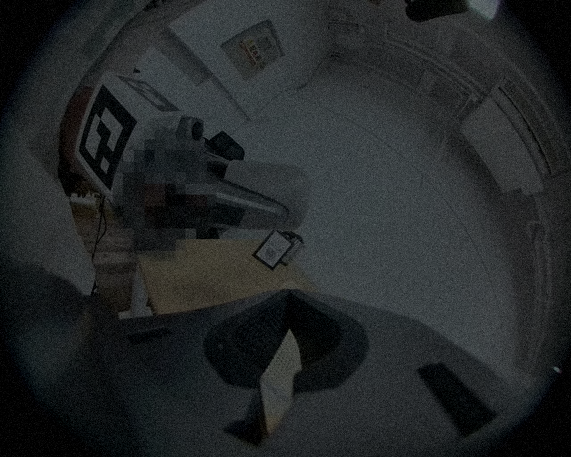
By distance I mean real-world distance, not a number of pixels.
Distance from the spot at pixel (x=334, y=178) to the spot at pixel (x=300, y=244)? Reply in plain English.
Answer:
I get 659 mm.
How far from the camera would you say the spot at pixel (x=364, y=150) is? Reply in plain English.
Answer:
I'd estimate 1052 mm.
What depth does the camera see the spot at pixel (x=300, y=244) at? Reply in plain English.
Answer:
Close to 931 mm.
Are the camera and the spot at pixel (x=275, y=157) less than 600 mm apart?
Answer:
no
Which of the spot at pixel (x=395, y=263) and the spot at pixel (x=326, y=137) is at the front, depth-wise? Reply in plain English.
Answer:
The spot at pixel (x=395, y=263), I think.
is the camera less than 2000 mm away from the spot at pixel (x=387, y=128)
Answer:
yes
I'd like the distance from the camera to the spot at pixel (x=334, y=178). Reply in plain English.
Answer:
Around 1118 mm.
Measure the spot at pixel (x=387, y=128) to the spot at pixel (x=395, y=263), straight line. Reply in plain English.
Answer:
I get 1289 mm.
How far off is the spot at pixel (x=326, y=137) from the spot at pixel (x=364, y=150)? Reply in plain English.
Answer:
Around 392 mm.
